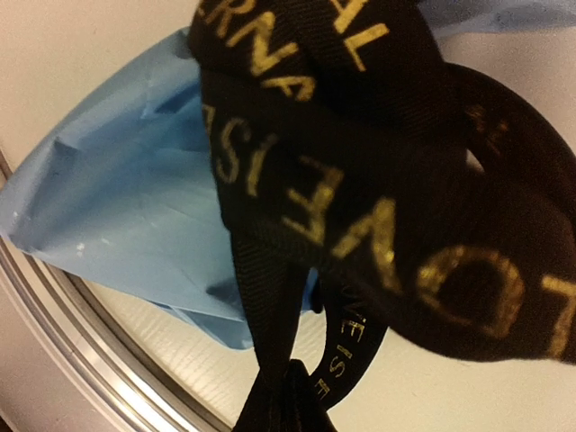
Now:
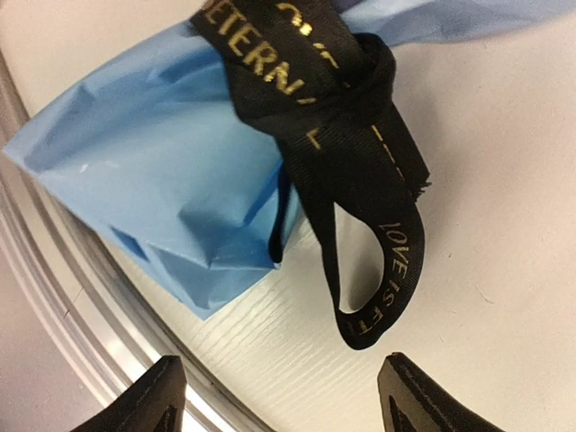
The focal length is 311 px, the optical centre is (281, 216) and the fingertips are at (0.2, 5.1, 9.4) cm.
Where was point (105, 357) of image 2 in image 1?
[110, 391]
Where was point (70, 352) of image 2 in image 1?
[79, 383]
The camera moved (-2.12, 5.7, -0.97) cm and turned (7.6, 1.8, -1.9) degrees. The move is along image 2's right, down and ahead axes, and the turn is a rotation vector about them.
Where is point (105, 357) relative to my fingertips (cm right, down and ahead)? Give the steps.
Match in image 1: (110, 391)
Lens distortion: too large to triangulate
Depth: about 17.5 cm
Right of the camera: about -12.1 cm
Down from the camera: about 9.7 cm
From the fingertips = (right, down, depth) - fingertips = (-12.1, 9.7, 17.5) - (0.2, 5.1, 9.4) = (-12.3, 4.6, 8.1) cm
Between the fingers? no
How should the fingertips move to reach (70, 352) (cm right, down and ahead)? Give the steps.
Match in image 1: (79, 383)
Lens distortion: too large to triangulate
Depth: about 18.2 cm
Right of the camera: about -16.0 cm
Down from the camera: about 10.3 cm
From the fingertips = (right, down, depth) - fingertips = (-16.0, 10.3, 18.2) - (0.2, 5.1, 9.4) = (-16.2, 5.2, 8.8) cm
Between the fingers? no
